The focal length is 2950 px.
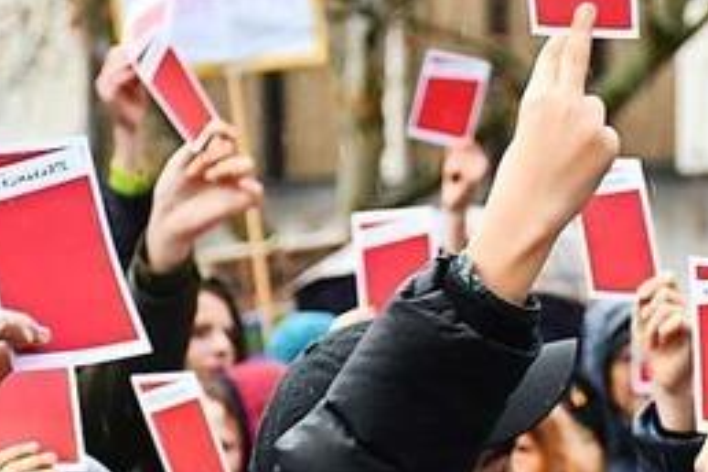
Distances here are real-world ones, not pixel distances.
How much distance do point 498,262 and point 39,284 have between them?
31.7 inches

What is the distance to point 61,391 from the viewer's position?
361 cm

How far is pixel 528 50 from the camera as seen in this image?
2236cm

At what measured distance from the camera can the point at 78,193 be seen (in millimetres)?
3130

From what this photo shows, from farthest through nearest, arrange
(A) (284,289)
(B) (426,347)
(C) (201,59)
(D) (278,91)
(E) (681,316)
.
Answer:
(D) (278,91) → (A) (284,289) → (C) (201,59) → (E) (681,316) → (B) (426,347)

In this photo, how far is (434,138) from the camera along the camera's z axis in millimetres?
6973

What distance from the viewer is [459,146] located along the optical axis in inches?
262

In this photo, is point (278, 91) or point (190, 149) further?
point (278, 91)

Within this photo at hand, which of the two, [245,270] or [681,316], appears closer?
[681,316]

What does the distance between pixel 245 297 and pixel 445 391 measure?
39.4 feet

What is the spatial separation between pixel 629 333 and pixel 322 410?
4523 millimetres

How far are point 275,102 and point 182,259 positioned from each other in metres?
22.8

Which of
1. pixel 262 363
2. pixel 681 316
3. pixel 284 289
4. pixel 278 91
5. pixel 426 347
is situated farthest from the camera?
pixel 278 91

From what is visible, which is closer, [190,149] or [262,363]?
[190,149]

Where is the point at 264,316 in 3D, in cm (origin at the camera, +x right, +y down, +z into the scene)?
(-22, 20, 721)

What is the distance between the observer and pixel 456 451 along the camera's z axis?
2.32m

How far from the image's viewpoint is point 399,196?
13.6m

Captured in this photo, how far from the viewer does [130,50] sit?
16.2 ft

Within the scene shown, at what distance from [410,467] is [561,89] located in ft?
1.23

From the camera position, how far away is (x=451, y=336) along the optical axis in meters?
2.29

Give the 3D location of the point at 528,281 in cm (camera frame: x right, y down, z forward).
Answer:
(14, 4, 235)

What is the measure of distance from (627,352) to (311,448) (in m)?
4.60

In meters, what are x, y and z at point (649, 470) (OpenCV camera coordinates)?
(0.35, 0.28, 3.47)
